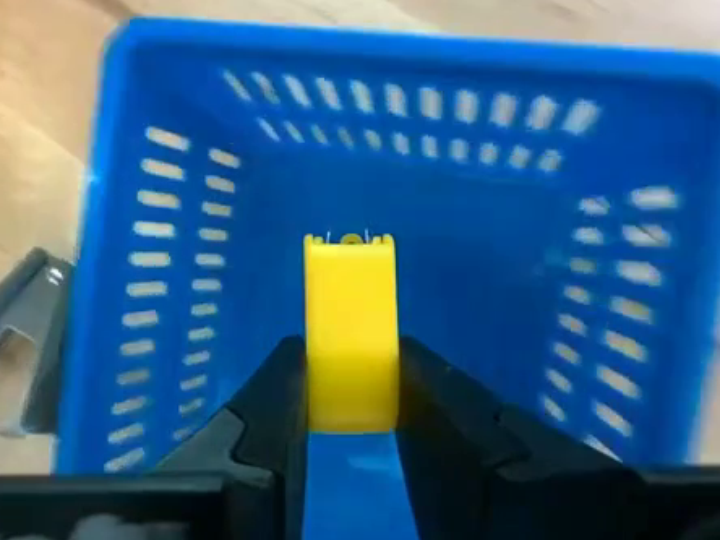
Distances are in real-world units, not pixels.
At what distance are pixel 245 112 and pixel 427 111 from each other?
0.05m

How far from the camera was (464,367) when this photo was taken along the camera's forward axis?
0.492 feet

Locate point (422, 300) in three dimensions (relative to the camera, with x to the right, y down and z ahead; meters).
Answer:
(0.017, 0.009, 0.150)

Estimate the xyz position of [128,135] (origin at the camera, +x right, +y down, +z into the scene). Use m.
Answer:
(-0.049, -0.028, 0.107)

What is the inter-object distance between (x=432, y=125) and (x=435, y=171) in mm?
21

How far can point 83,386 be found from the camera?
10.6 centimetres

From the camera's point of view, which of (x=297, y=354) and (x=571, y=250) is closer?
(x=297, y=354)

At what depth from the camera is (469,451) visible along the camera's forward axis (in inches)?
2.63

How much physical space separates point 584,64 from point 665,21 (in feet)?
0.21

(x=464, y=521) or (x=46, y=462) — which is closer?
(x=464, y=521)

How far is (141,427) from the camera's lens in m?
0.13

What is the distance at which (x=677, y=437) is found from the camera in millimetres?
98

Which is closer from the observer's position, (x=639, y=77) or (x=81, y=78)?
(x=639, y=77)

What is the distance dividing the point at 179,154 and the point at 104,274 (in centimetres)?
3.6

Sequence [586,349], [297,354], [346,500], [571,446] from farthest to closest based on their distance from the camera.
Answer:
[346,500] → [586,349] → [297,354] → [571,446]

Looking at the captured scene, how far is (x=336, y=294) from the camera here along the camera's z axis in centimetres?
9.5

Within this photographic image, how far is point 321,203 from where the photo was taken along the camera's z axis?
0.15m

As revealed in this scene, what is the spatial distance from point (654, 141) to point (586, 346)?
0.05 metres

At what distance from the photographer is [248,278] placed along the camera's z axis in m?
0.15

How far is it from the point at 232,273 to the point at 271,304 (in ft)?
0.05

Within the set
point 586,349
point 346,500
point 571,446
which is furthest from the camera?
point 346,500

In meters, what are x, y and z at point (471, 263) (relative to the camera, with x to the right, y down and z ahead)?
(0.030, -0.002, 0.148)

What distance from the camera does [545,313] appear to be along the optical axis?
0.15 m
